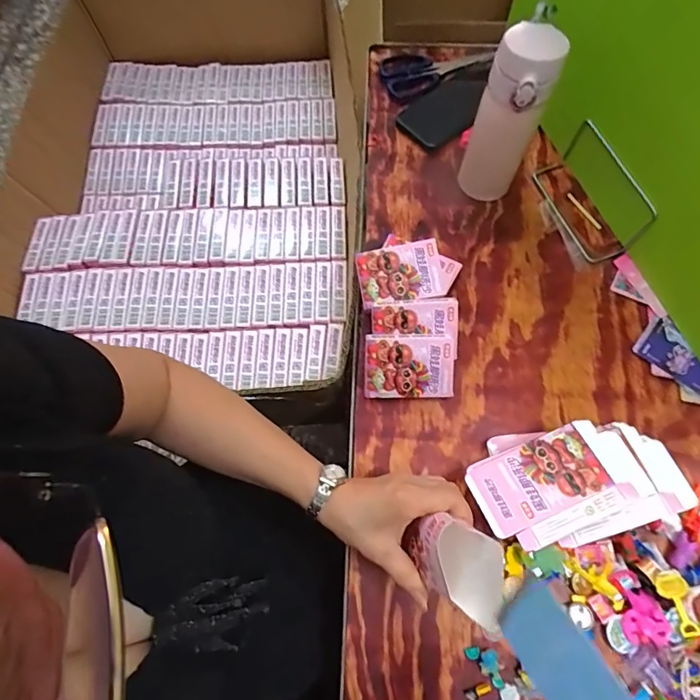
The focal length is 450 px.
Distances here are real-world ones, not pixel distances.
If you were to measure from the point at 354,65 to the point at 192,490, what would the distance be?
983 mm

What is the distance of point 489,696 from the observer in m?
0.401

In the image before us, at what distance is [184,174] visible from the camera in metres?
0.686

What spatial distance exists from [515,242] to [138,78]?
2.391 feet

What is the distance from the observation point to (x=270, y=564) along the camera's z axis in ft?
1.552

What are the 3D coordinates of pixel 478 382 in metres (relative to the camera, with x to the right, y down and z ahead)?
(0.145, 0.036, 0.506)

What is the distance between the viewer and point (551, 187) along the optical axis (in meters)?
0.591

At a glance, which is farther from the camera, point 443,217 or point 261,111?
point 261,111

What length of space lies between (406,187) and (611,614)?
523 mm

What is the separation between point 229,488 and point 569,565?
0.341m

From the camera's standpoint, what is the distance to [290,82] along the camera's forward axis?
801mm

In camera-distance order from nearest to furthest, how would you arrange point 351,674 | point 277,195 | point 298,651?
point 351,674
point 298,651
point 277,195

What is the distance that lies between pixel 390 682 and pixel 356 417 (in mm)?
248

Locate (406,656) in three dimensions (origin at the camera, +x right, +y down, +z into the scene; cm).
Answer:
(5.2, 28.5, 41.8)

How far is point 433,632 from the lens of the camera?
1.392ft

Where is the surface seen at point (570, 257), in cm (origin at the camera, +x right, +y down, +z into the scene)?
(27.1, -11.3, 55.3)

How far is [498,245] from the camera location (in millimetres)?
562

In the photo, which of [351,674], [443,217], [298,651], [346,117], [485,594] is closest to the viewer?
[485,594]

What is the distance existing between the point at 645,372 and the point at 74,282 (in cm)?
74.1

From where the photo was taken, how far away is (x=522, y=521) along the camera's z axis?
412mm

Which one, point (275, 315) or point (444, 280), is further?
point (275, 315)

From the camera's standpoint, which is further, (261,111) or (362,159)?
(261,111)

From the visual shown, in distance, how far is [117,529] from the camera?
0.422 m
